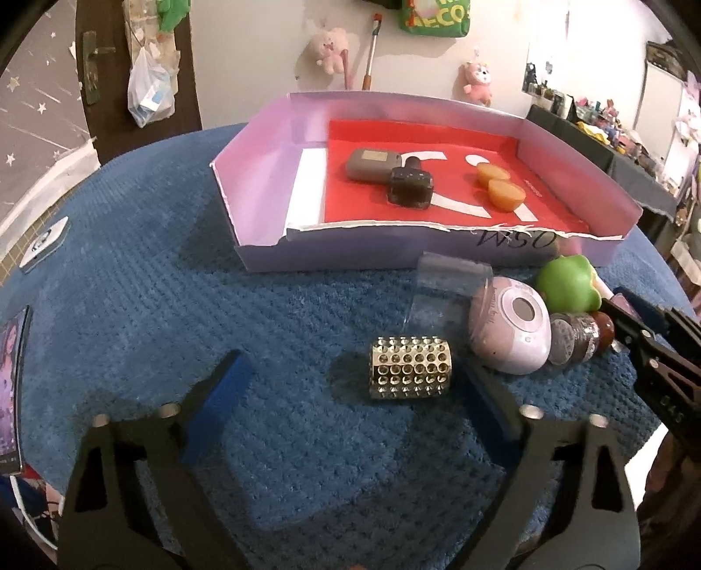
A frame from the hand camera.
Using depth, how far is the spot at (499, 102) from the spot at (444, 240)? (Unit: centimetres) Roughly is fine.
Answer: It's about 159cm.
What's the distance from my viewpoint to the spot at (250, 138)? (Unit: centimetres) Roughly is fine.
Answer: I'd say 15cm.
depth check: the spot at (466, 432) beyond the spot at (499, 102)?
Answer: no
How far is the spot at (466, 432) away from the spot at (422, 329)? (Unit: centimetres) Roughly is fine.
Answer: It's about 5cm.
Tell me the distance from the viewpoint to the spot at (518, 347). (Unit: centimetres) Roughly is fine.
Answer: Estimated at 10cm.
